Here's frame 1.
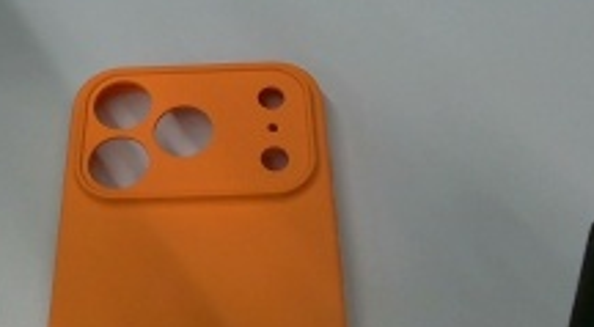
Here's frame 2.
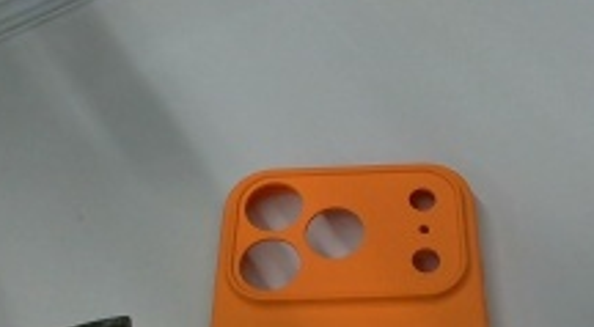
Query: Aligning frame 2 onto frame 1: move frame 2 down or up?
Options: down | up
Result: up
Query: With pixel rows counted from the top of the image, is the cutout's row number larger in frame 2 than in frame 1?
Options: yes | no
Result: yes
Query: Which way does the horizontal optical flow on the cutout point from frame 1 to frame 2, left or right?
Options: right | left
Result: right
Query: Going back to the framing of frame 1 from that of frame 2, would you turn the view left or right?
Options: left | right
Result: right
